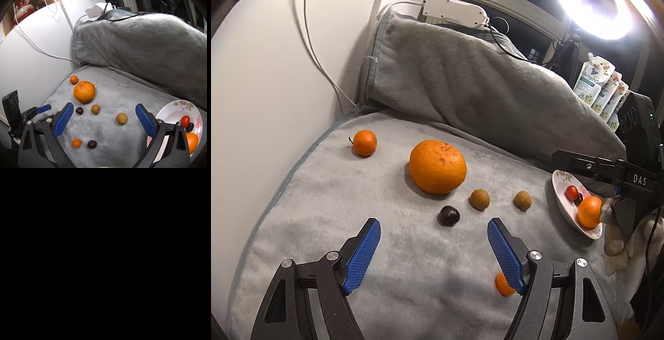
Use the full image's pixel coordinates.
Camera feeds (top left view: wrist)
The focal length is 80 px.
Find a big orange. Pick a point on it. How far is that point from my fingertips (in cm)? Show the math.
Where the fingertips would meet: pixel (104, 103), depth: about 12.9 cm
Big orange: pixel (84, 91), depth: about 22.2 cm
Forward = object depth - fingertip depth = 22.2 - 12.9 = 9.3 cm
Right of the fingertips: about -5.6 cm
Down from the fingertips: about -0.8 cm
Total distance = sqrt(forward^2 + right^2 + down^2) = sqrt(9.3^2 + (-5.6)^2 + (-0.8)^2) = 10.9 cm
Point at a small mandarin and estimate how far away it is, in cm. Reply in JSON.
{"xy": [74, 79], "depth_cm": 31.6}
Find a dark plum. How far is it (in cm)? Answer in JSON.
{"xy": [79, 111], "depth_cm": 21.9}
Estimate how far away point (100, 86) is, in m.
0.277
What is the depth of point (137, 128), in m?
0.153
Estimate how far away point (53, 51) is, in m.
0.290
